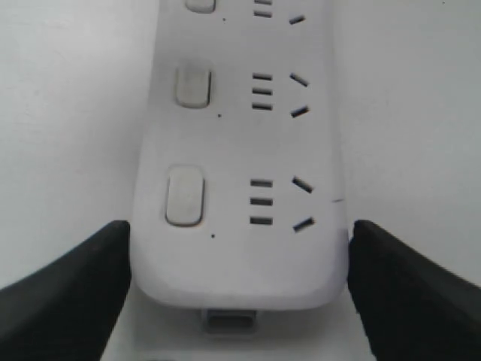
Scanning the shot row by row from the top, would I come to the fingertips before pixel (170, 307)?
yes
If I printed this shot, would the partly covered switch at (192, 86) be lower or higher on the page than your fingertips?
higher
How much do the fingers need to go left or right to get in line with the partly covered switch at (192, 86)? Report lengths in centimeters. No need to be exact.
2 cm to the left
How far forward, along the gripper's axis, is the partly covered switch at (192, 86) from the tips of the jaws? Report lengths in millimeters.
29 mm
